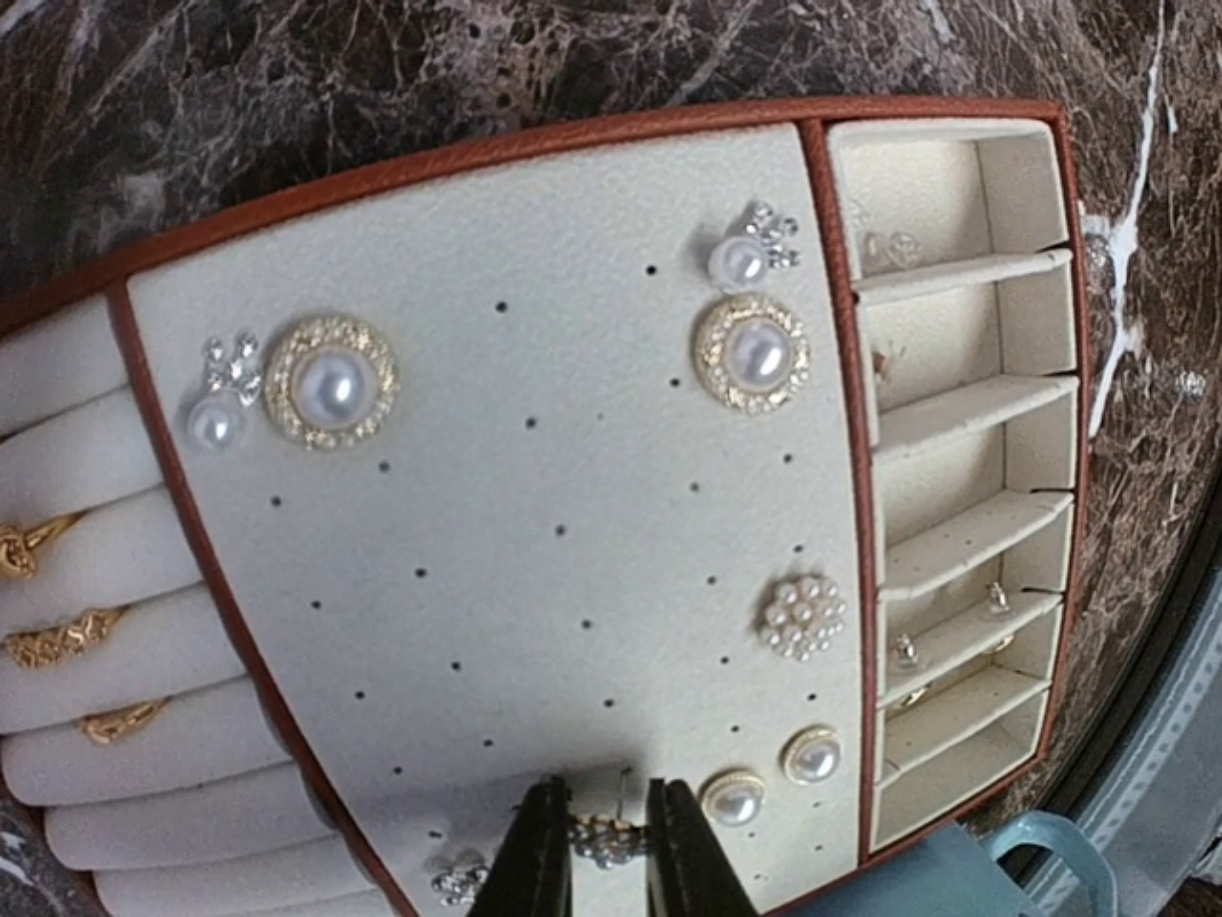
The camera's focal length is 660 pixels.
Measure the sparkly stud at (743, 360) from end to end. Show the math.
True span ≈ 1.5 cm
Endpoints: (711, 393), (791, 313)
Span in pixels = sqrt((791 - 711)^2 + (393 - 313)^2) = 113 px
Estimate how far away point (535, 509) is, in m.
0.081
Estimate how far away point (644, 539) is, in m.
0.086
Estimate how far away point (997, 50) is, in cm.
10.6
